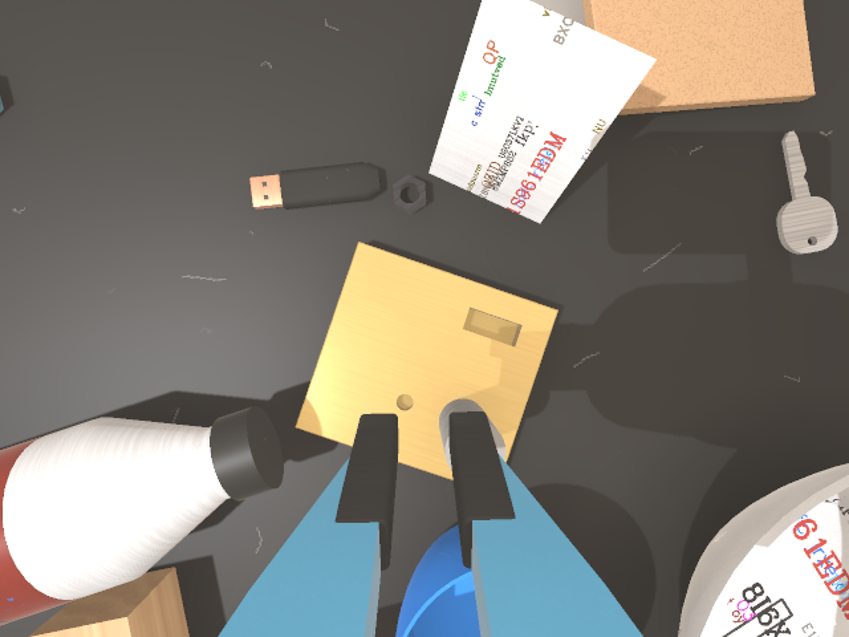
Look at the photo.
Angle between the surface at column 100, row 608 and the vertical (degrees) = 0
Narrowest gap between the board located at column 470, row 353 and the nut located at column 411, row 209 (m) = 0.019
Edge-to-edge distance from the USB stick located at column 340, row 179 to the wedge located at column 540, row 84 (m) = 0.020
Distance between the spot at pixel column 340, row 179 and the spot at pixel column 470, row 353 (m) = 0.086
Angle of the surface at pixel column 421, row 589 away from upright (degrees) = 2
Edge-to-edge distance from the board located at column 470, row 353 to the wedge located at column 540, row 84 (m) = 0.033
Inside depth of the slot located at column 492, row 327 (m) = 0.008
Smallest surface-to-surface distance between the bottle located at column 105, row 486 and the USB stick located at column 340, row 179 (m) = 0.079
